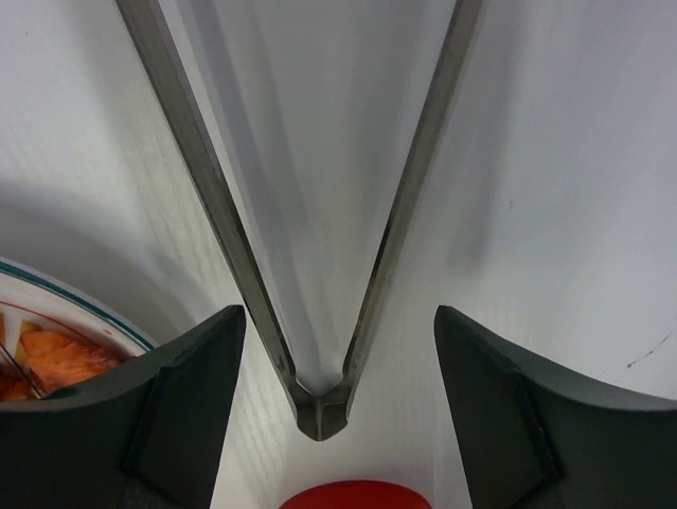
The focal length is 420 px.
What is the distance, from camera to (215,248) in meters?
0.154

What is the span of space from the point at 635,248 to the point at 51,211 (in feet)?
0.715

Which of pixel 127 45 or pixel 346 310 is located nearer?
pixel 127 45

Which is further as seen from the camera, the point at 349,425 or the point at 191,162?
the point at 349,425

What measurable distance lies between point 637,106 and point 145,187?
16.4cm

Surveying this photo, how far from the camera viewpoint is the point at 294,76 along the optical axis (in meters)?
0.124

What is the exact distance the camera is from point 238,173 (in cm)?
13.9

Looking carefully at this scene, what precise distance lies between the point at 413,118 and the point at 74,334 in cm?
14.7

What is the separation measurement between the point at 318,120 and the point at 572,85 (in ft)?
0.263

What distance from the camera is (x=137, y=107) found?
12.7 cm

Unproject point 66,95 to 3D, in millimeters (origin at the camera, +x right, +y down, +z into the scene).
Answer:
(-82, -47, 124)

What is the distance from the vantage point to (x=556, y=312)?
0.177m

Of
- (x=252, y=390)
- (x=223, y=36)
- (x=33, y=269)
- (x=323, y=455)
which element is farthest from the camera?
(x=323, y=455)

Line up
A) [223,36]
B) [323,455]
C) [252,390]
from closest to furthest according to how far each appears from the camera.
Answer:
[223,36], [252,390], [323,455]

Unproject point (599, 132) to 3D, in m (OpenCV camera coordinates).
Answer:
(0.087, -0.041, 0.136)

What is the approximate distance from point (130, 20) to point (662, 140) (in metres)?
0.171

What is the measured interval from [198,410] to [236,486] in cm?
16.9

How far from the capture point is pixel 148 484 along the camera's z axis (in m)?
0.076

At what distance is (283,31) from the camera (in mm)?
118

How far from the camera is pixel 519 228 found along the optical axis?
0.506ft

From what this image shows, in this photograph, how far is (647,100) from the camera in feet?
0.430

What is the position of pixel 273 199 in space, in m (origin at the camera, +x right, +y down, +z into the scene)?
(-0.022, -0.019, 0.145)
